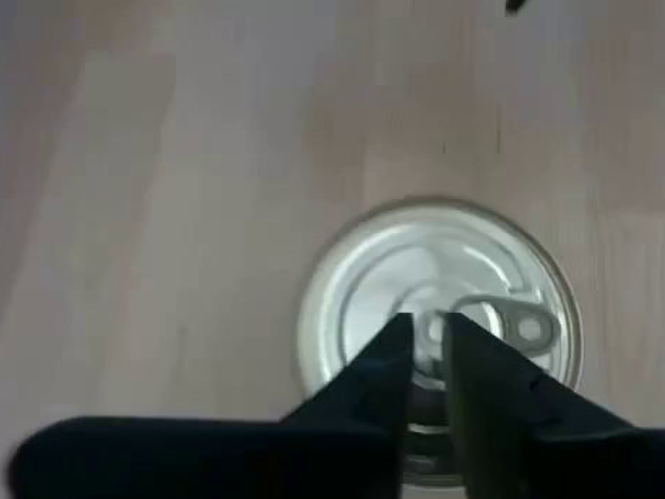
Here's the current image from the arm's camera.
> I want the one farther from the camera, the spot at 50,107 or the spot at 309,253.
The spot at 50,107.
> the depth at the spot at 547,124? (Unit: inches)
Around 7.4 in.
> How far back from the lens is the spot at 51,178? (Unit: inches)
Around 8.3 in.
